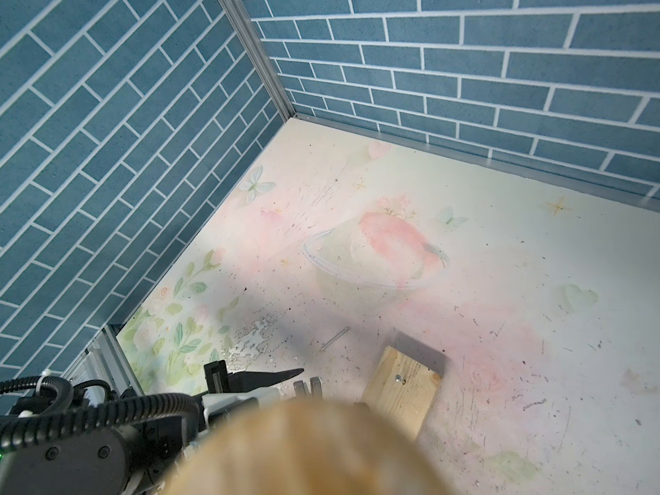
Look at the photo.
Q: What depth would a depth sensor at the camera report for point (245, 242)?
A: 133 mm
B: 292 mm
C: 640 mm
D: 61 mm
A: C
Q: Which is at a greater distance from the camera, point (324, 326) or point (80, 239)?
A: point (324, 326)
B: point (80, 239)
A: B
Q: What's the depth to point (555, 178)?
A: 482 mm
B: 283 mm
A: A
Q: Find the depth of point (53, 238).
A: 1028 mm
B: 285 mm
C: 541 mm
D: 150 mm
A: C
